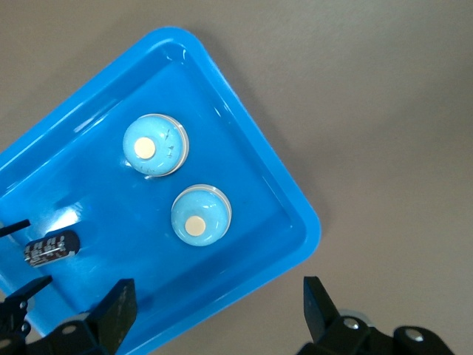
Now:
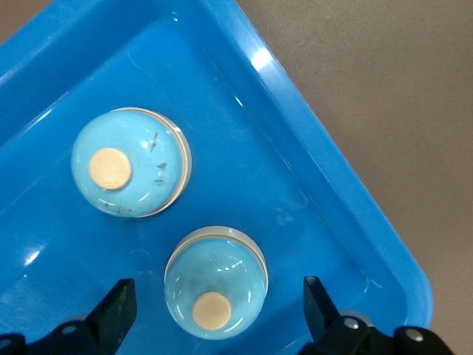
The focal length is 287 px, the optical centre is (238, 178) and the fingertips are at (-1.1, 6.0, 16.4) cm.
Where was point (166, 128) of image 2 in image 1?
[174, 126]
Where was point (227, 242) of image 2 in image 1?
[207, 192]
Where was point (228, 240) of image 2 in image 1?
[207, 191]
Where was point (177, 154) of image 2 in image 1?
[180, 141]
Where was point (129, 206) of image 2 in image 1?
[153, 169]
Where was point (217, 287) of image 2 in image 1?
[199, 214]
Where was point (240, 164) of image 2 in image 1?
[218, 150]
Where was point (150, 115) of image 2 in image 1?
[165, 118]
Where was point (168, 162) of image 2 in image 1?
[175, 145]
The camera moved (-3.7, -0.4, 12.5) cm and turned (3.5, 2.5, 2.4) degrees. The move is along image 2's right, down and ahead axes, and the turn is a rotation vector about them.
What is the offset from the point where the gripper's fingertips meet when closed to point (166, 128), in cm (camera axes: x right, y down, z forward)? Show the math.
In image 1: (174, 126)
Lens distortion: small
With the camera's turn undone = (174, 126) rotated by (-3.5, -2.5, -2.4) degrees = (160, 146)
Shift in y = 146 - 128 = 18 px
Pixels from centre = 146 - 178 = -32 px
Depth = (focal length * move down - pixels from centre * move ahead) / shift = (287 * (-0.4) - (-32) * 12.5) / 18 = (-114.8 - (-400)) / 18 = 285.2 / 18 = 15.8 cm
Right of the camera = (x - centre x) * depth / focal length = (166 - 238) * 15.8 / 287 = -4.0 cm
Down from the camera = (y - centre y) * depth / focal length = (128 - 178) * 15.8 / 287 = -2.8 cm
Offset = (right, down, depth) - fingertips = (-4.0, -2.8, 15.8) - (-1.1, 6.0, 16.4) = (-2.9, -8.8, -0.6) cm
Between the fingers? no
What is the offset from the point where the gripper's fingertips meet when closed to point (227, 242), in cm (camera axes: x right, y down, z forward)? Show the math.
In image 1: (207, 192)
Lens distortion: small
With the camera's turn undone = (207, 192) rotated by (-3.5, -2.5, -2.4) degrees = (195, 211)
Shift in x = 195 - 227 = -32 px
Pixels from centre = 195 - 238 = -43 px
Depth = (focal length * move right - pixels from centre * move ahead) / shift = (287 * (-3.7) - (-43) * 12.5) / (-32) = (-1061.9 - (-537.5)) / (-32) = -524.4 / (-32) = 16.4 cm
Right of the camera = (x - centre x) * depth / focal length = (227 - 238) * 16.4 / 287 = -0.6 cm
Down from the camera = (y - centre y) * depth / focal length = (242 - 178) * 16.4 / 287 = 3.7 cm
Offset = (right, down, depth) - fingertips = (-0.6, 3.7, 16.4) - (-1.1, 6.0, 16.4) = (0.5, -2.3, 0.0) cm
Between the fingers? no
